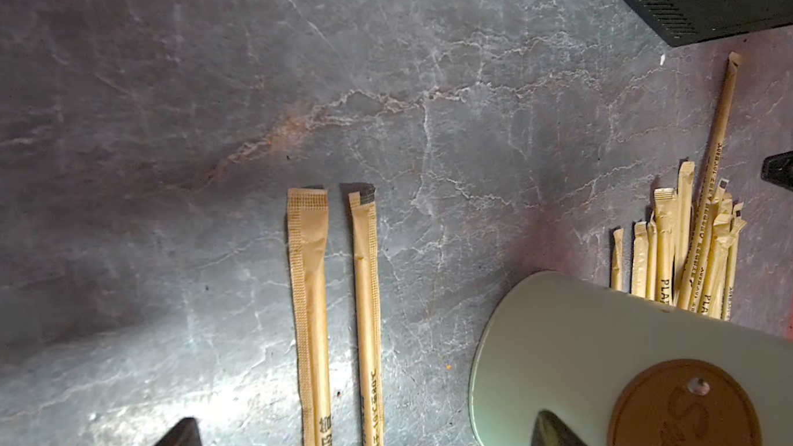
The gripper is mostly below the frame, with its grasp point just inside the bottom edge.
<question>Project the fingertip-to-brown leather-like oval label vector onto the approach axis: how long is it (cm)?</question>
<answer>Looks like 2.3cm.</answer>
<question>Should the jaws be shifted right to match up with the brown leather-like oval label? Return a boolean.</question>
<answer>true</answer>
